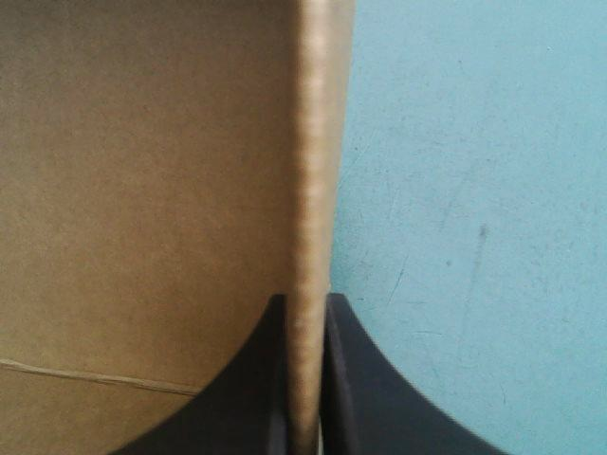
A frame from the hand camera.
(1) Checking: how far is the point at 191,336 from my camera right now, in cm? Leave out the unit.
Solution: 19.0
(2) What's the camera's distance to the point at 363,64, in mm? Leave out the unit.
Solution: 402
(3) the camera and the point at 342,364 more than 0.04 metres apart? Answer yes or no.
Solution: yes
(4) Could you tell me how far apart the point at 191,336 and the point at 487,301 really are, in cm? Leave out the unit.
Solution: 25.0
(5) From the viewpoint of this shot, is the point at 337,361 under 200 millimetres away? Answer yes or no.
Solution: yes
